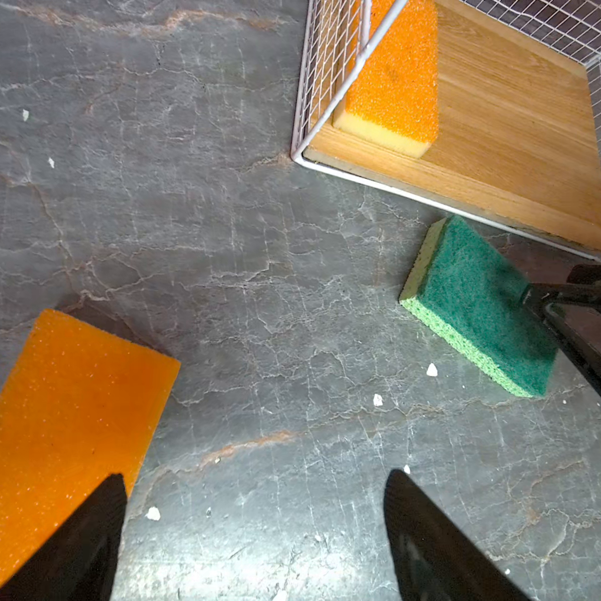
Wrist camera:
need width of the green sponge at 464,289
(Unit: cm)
7.2
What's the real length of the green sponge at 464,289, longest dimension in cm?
11.8
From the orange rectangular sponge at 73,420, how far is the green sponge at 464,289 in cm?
24.3
